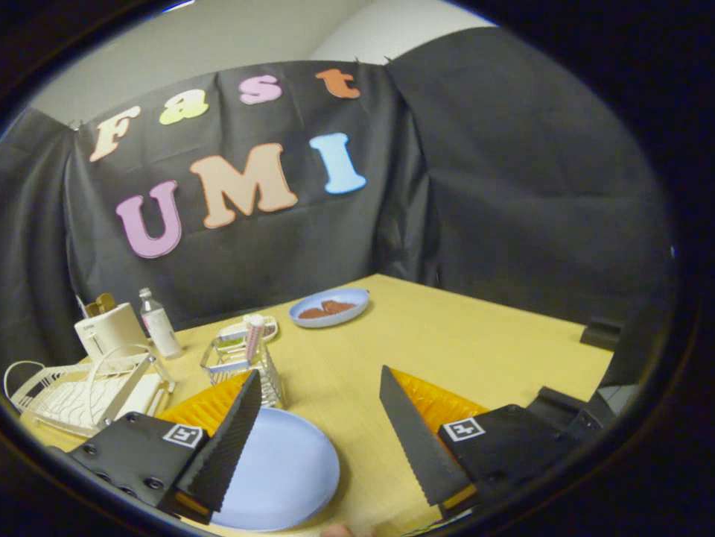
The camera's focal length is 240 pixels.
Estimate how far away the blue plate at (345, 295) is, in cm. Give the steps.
Actual size ~ 19.5 cm
Edges: (290, 317), (369, 299)
Size in the image = sqrt((369 - 290)**2 + (317 - 299)**2) = 81 px
Distance from the camera = focal length * actual size / size in the image = 240 * 19.5 / 81 = 57.8 cm
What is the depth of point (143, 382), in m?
0.32
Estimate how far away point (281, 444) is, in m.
0.20
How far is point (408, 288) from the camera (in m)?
0.63
